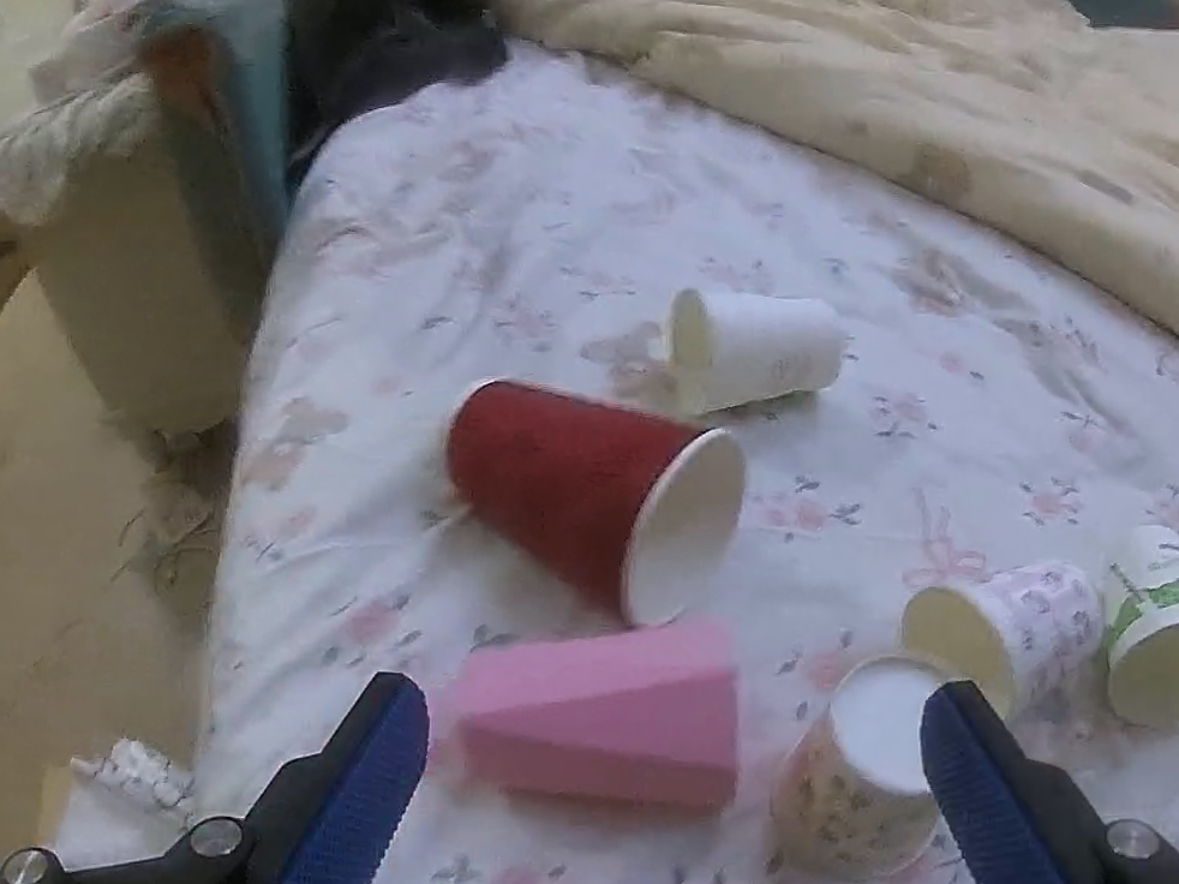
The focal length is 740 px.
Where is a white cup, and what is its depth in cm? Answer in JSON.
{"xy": [759, 346], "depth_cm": 37.5}
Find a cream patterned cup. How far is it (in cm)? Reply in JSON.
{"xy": [855, 778], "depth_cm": 21.5}
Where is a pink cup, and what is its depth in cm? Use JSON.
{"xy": [609, 724], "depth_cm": 23.5}
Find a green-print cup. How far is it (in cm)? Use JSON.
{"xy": [1167, 616], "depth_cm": 26.3}
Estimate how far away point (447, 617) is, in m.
0.31
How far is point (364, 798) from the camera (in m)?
0.09
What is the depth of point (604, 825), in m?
0.26
